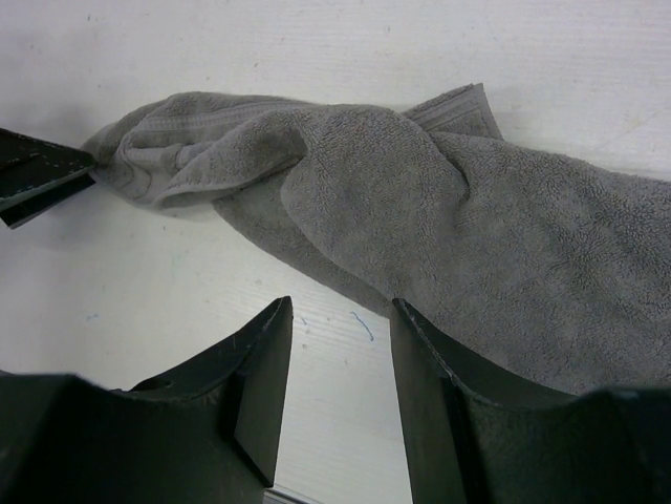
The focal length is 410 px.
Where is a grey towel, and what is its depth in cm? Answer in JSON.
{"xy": [532, 252], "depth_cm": 21.9}
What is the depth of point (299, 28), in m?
0.293
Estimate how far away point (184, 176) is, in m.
0.274
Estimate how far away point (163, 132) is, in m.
0.304
